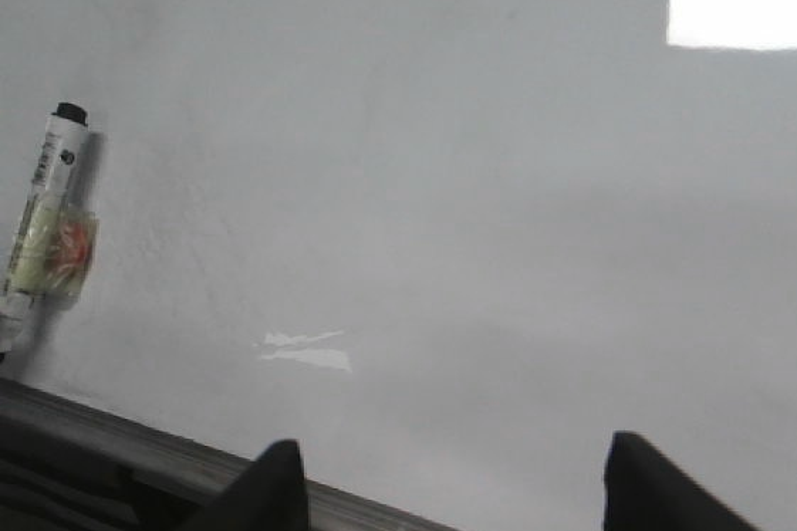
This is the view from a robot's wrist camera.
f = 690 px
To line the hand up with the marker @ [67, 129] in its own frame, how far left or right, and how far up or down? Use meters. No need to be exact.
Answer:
left 0.19, up 0.03
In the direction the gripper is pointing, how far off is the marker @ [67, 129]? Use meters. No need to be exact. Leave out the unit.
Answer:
0.25
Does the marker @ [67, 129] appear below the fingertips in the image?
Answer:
no
